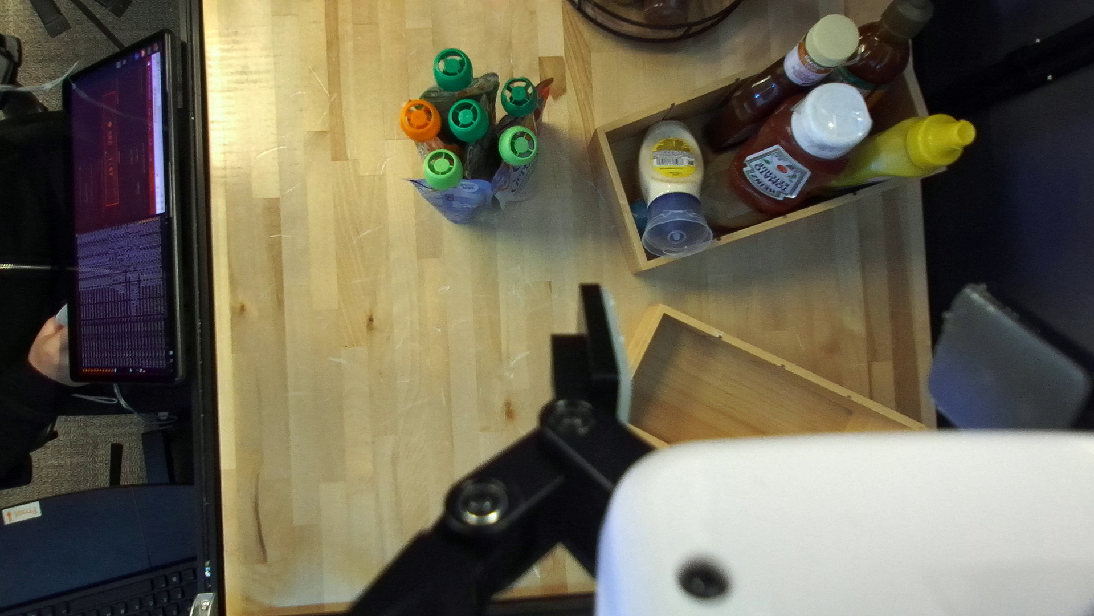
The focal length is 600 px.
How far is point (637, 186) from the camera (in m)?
0.628
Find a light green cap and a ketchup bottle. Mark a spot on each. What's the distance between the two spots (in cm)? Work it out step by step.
Light green cap: at (442, 165), depth ≈ 49.0 cm
Ketchup bottle: at (792, 159), depth ≈ 49.5 cm
Offset in the image plane ≈ 28.8 cm
Depth offset = 49.5 − 49.0 = 0.5 cm
Straight-line distance = √(offset in the image plane² + depth offset²) = √(28.8² + 0.5²) = 28.8 cm
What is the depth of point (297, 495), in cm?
62.4
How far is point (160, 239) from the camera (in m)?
0.617
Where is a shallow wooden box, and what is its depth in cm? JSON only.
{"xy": [617, 137], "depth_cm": 60.7}
